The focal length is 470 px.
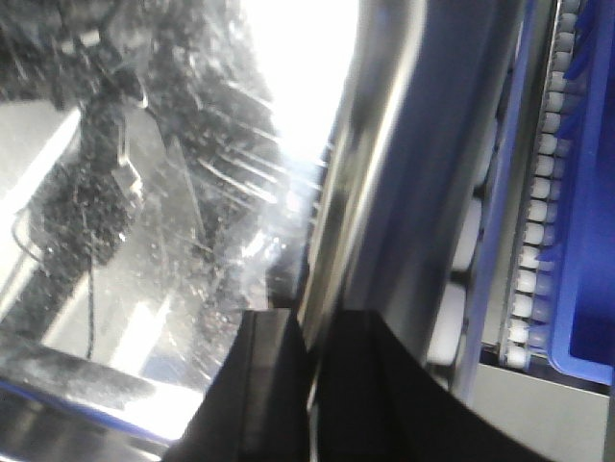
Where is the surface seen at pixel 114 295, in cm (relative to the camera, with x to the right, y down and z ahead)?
(-6.7, 2.8, 16.6)

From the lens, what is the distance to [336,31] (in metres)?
0.150

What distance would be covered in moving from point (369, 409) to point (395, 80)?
94 mm

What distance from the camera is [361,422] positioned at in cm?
7.8

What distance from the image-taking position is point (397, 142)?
13.5cm

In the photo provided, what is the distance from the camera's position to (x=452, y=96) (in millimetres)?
129

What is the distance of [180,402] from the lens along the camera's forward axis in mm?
159

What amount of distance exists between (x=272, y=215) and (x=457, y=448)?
104 mm

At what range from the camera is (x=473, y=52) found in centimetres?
12.8

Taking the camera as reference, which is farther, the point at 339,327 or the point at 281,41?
the point at 281,41

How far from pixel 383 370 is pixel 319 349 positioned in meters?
0.022

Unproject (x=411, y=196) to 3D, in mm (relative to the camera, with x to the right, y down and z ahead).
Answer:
(29, -5, 132)

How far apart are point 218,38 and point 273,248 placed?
0.072 metres

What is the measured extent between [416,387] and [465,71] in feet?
0.285

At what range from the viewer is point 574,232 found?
1.569ft

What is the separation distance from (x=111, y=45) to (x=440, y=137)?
0.377ft

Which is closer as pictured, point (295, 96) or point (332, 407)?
point (332, 407)

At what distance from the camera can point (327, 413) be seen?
81 millimetres

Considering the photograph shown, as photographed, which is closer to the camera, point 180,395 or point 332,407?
point 332,407

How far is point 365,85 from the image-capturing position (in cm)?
14.7

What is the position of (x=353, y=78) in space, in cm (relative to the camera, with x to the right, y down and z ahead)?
(1.4, -4.3, 14.9)
